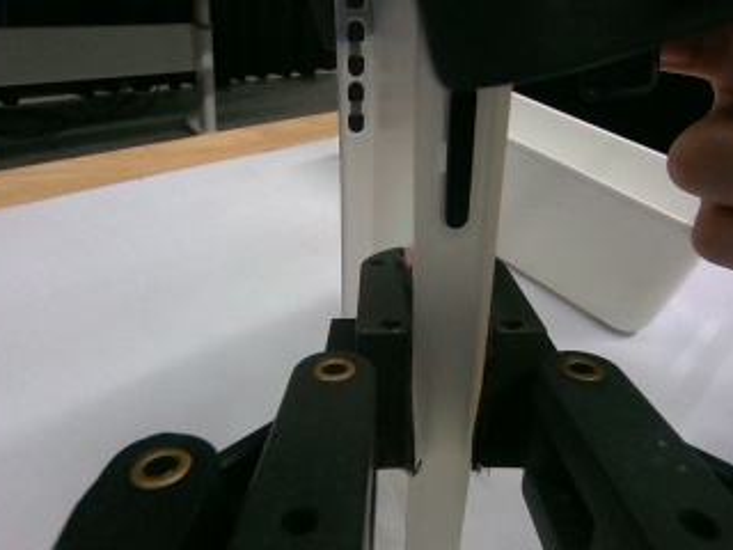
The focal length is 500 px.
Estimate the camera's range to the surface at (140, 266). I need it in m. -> 0.321 metres.
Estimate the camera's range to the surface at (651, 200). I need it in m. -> 0.383 metres.
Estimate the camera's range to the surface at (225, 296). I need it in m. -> 0.311 metres.
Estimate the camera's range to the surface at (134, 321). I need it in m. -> 0.283 metres.
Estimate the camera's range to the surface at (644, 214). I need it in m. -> 0.289 metres.
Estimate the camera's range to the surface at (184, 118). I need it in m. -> 1.979 metres.
